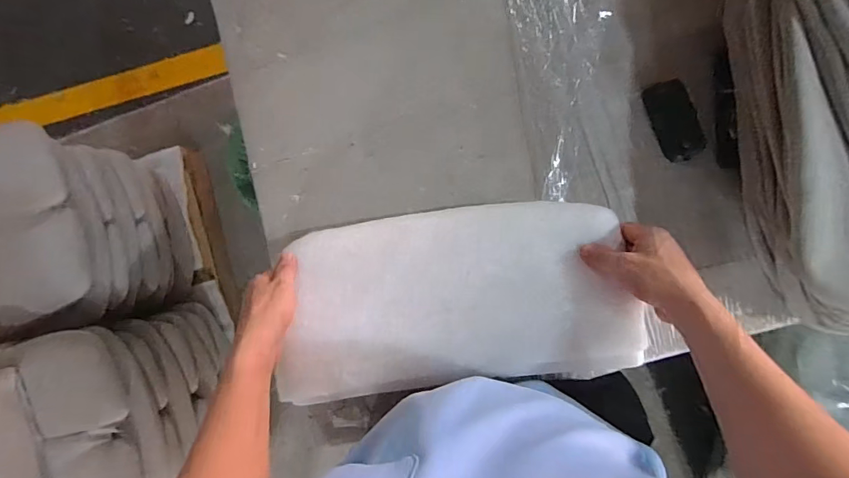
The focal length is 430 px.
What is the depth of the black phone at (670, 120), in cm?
57.8
